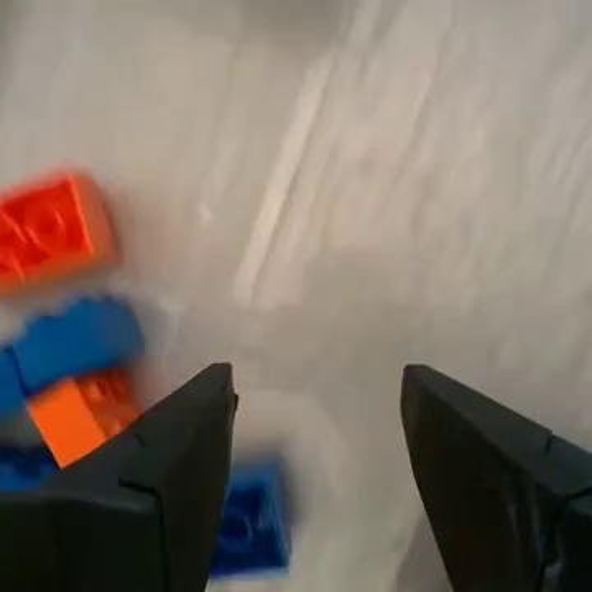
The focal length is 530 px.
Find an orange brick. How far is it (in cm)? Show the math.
Position in the image: (83, 410)
Opposite edges: (43, 435), (128, 386)
Span in the image = sqrt((128 - 43)**2 + (435 - 386)**2) = 98 px
Real span ~ 3.3 cm
Depth = focal length * real span / span in the image = 530 * 3.3 / 98 = 17.8 cm
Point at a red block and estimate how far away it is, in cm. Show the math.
Position in the image: (37, 235)
Opposite edges: (4, 193), (28, 282)
Span in the image = sqrt((28 - 4)**2 + (282 - 193)**2) = 92 px
Real span ~ 3.2 cm
Depth = focal length * real span / span in the image = 530 * 3.2 / 92 = 18.4 cm
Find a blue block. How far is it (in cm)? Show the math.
Position in the image: (79, 342)
Opposite edges: (17, 359), (135, 320)
Span in the image = sqrt((135 - 17)**2 + (359 - 320)**2) = 124 px
Real span ~ 4.2 cm
Depth = focal length * real span / span in the image = 530 * 4.2 / 124 = 18.0 cm
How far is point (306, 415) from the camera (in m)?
0.195
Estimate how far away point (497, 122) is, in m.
0.181
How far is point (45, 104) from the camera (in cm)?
20.6
